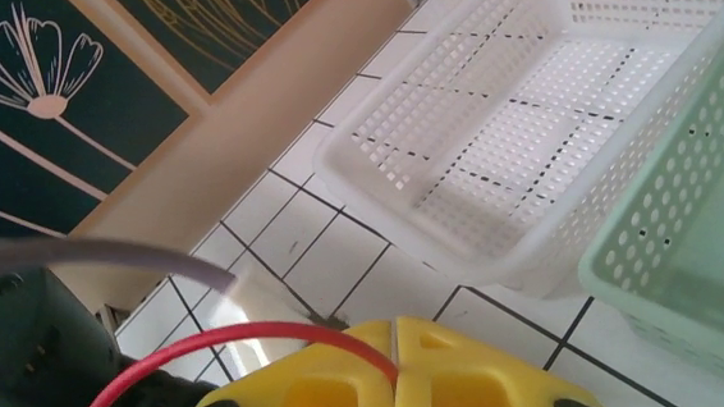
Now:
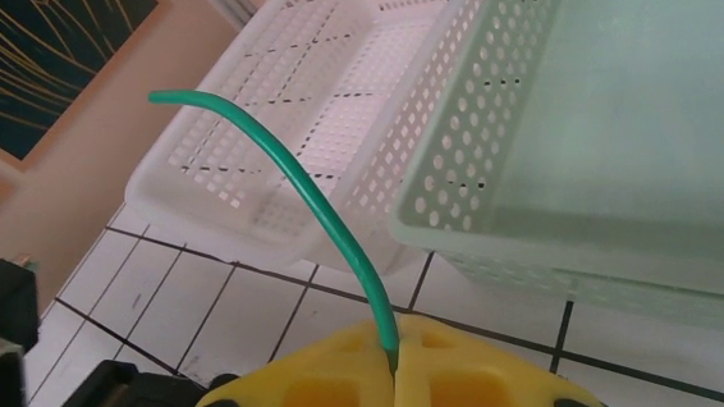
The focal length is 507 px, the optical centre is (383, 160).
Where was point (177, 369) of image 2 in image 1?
[327, 320]
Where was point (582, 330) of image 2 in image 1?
out of view
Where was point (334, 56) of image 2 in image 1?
[516, 60]
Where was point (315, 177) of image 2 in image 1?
[481, 179]
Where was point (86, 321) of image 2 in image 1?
[246, 251]
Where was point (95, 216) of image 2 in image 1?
[261, 157]
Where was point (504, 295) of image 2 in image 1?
[670, 359]
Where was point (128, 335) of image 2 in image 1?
[284, 276]
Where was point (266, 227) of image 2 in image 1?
[425, 215]
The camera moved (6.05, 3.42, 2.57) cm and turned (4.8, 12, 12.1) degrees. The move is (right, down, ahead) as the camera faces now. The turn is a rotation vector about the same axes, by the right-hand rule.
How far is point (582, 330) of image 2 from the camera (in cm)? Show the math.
In image 1: out of view, so can't triangulate
Depth ≈ 26.4 cm
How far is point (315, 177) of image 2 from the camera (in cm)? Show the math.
In image 1: (481, 179)
Lens distortion: small
Corrected for the turn = (481, 179) rotated by (-4.8, -12, -12.1) degrees = (381, 211)
Shift in x = 381 - 315 = 66 px
Pixels from centre = 381 - 383 = -2 px
Depth = (focal length * move right - pixels from centre * move ahead) / shift = (507 * 6.05 - (-2) * 2.57) / 66 = (3067.35 - (-5.14)) / 66 = 3072.49 / 66 = 46.6 cm
